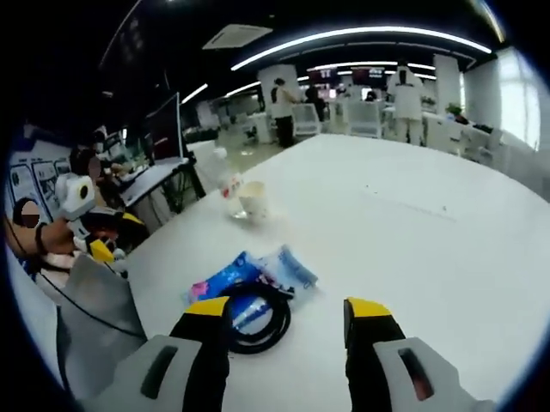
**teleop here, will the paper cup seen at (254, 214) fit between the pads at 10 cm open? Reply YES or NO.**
YES

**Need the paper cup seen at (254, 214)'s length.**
approximately 9.4 cm

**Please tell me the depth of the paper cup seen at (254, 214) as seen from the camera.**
approximately 39.7 cm

